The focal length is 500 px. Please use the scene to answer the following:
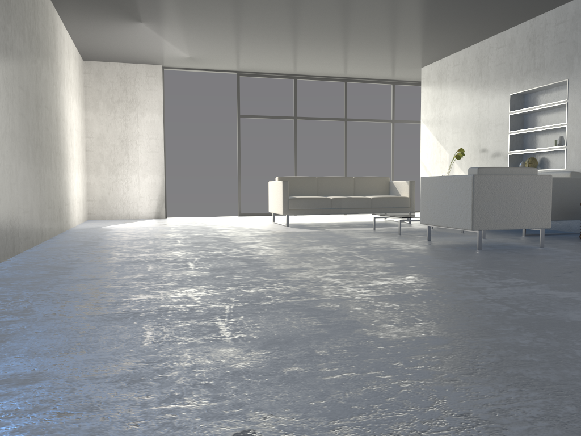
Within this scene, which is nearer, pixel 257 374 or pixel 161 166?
pixel 257 374

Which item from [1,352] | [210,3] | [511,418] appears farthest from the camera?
[210,3]

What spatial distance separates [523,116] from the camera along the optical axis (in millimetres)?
6467

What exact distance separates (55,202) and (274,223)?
2.81 meters

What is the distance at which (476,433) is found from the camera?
1.02 metres

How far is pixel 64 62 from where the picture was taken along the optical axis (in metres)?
6.16

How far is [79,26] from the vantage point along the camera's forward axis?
20.4 ft

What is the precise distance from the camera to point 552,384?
1.27 meters

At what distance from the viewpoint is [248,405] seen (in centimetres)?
115

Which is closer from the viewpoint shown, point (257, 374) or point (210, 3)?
point (257, 374)

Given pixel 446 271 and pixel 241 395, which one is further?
pixel 446 271

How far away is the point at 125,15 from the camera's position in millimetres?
5832

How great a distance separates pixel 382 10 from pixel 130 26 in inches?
121

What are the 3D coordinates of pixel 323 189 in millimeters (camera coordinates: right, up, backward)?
(472, 408, -7161)

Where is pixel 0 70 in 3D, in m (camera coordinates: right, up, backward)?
(-2.01, 1.02, -3.50)

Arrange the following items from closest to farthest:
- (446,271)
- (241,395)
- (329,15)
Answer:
(241,395) < (446,271) < (329,15)

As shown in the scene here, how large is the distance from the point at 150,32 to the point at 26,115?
274 centimetres

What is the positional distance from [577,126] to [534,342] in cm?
464

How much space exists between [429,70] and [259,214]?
374cm

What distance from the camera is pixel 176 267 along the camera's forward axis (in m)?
3.17

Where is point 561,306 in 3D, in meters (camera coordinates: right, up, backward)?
(1.13, -0.37, -2.09)

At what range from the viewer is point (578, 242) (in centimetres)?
451

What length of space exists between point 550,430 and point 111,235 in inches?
194
